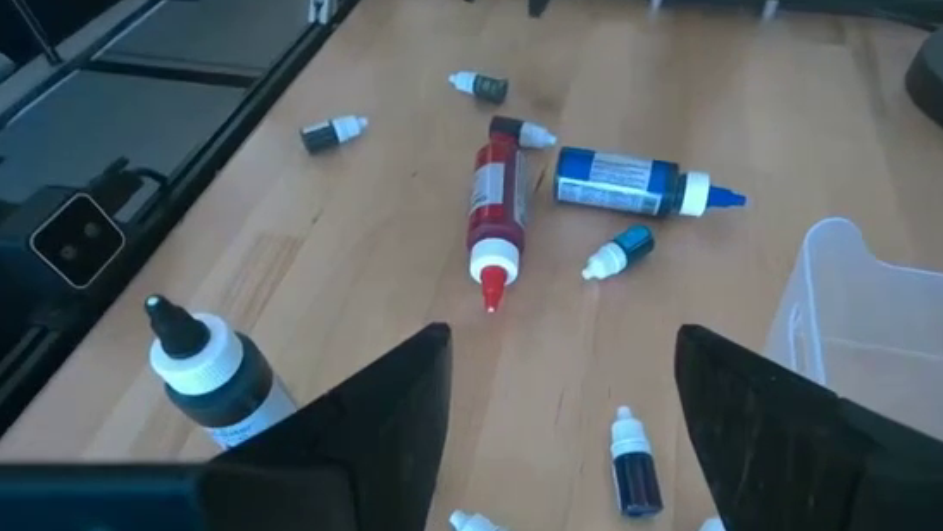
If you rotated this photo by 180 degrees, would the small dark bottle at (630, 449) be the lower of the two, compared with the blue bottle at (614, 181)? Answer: no
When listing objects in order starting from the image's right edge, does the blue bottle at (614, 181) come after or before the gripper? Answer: before
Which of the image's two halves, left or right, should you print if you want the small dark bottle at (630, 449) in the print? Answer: right
